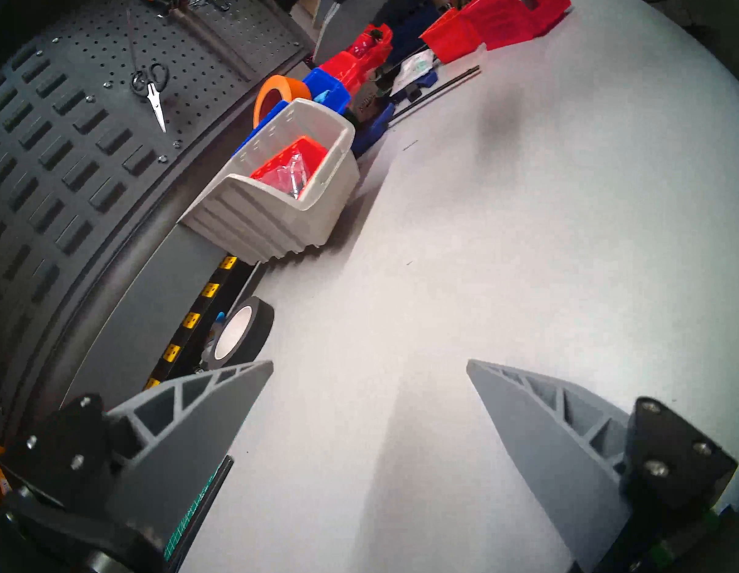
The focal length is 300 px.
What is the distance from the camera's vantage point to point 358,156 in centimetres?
54.7

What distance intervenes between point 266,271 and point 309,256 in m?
0.140

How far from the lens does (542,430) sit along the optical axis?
2.74 inches

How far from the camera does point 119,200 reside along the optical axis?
0.367 metres

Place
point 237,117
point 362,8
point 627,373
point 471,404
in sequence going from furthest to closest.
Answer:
point 237,117 > point 362,8 > point 471,404 > point 627,373

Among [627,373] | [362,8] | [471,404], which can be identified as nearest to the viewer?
[627,373]

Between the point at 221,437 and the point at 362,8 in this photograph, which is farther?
the point at 362,8

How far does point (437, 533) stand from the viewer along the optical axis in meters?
0.121

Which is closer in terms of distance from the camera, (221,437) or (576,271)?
(221,437)

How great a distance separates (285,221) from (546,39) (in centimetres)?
42.9

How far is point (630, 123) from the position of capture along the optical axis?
171mm

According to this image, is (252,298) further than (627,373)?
Yes

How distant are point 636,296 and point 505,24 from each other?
1.580 ft

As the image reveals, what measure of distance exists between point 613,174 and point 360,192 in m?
0.322

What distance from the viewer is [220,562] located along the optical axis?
190 mm

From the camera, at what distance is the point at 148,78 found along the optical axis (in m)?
0.378

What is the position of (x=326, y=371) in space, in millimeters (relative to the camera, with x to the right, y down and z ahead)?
(-35, 71, 245)

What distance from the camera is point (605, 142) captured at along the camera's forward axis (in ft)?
0.592

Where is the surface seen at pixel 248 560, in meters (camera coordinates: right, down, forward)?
(-0.087, 0.197, 0.176)

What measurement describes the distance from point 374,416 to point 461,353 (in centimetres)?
6.8

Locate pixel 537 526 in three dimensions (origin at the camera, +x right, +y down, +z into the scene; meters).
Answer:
(0.066, 0.094, 0.098)

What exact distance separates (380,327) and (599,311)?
0.144 meters

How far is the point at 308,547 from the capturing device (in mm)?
156
